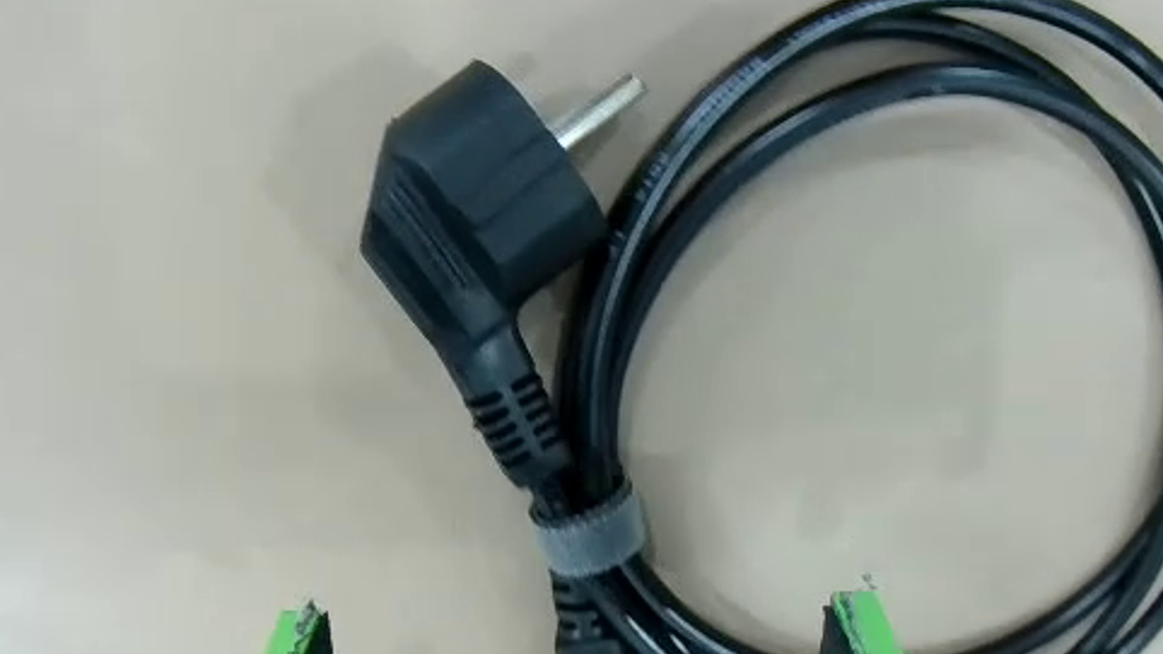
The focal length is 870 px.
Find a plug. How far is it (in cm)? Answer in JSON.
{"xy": [483, 208], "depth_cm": 13.1}
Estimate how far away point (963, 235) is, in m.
0.16
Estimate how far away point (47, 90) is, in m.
0.16
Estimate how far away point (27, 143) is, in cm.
16.0
